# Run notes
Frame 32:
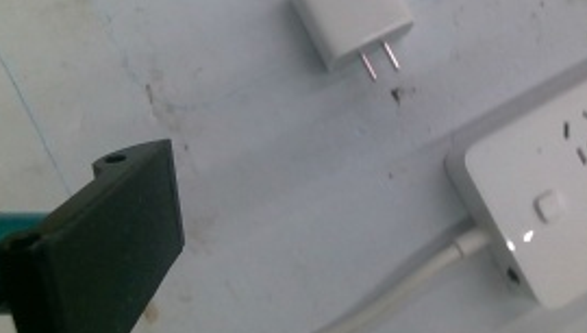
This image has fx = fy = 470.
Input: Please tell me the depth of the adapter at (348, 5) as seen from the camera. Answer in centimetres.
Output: 22.1 centimeters
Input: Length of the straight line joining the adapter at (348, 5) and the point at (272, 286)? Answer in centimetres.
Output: 14.1 centimeters
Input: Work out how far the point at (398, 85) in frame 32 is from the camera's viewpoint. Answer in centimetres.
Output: 24.4 centimeters
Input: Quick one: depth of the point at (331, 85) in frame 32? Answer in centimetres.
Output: 24.5 centimeters
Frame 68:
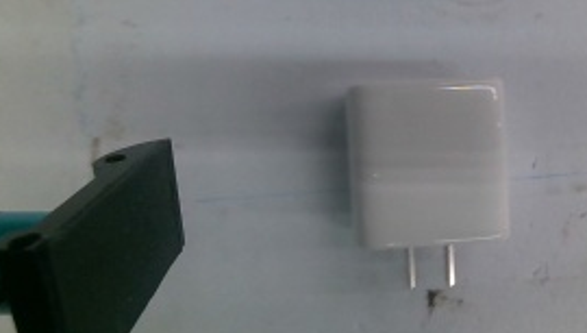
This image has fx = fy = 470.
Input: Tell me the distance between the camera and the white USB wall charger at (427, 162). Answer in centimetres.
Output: 13.3 centimeters
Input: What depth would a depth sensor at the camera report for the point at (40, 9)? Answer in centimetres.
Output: 16.6 centimeters
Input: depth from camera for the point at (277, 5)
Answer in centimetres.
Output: 16.0 centimeters
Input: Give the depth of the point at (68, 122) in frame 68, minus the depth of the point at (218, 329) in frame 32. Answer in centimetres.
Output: -7.1 centimeters
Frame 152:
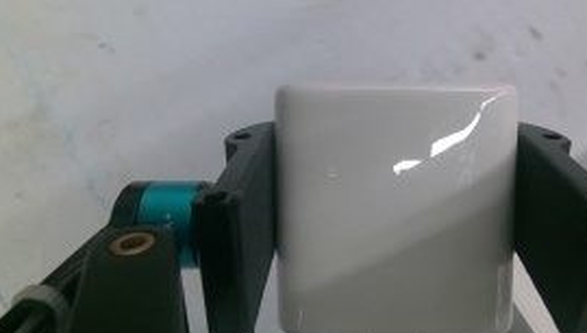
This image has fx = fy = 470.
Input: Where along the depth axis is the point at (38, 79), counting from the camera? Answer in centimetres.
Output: 22.3 centimeters
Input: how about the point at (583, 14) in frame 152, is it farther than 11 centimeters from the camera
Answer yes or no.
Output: Yes
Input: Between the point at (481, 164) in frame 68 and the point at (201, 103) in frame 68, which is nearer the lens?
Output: The point at (481, 164) in frame 68
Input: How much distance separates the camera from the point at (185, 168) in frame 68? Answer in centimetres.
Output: 16.5 centimeters
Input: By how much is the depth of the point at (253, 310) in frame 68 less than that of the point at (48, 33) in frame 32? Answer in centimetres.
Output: 8.5 centimeters
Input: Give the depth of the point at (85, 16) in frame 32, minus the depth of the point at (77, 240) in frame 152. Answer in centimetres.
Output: 3.8 centimeters
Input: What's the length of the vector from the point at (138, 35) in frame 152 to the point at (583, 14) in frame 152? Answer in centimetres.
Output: 21.8 centimeters
